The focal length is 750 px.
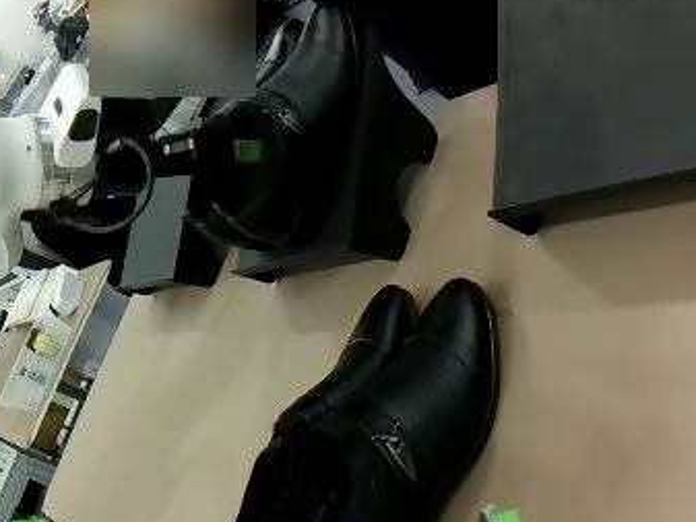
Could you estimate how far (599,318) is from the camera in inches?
19.98

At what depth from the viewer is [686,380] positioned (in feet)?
1.406

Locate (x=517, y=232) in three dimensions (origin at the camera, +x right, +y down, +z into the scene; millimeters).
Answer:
(142, -25, 615)

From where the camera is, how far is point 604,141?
0.488 meters

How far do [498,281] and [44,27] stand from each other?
5.296 meters

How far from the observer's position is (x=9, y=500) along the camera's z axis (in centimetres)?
186.1

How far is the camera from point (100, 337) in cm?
207.8

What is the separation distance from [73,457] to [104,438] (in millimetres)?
116

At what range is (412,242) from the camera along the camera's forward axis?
0.726 meters

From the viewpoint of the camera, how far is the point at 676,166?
438mm

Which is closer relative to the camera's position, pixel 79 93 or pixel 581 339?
pixel 581 339

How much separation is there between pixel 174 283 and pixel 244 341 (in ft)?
0.786

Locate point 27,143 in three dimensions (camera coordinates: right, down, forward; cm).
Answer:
(-27.1, -10.6, 59.8)

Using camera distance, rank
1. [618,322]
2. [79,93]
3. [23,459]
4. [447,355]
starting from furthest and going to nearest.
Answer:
[23,459], [79,93], [447,355], [618,322]

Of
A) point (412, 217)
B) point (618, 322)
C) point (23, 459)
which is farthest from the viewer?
point (23, 459)

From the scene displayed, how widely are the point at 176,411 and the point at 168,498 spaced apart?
13.0 centimetres

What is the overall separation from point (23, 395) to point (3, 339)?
0.667 metres

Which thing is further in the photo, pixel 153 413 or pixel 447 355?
pixel 153 413

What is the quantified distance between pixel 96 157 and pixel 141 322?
0.587m

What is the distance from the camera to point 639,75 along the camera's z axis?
475 mm

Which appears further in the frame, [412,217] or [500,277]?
[412,217]

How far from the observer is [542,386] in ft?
1.693

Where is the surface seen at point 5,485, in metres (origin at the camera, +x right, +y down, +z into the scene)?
(-0.945, 0.621, 1.857)
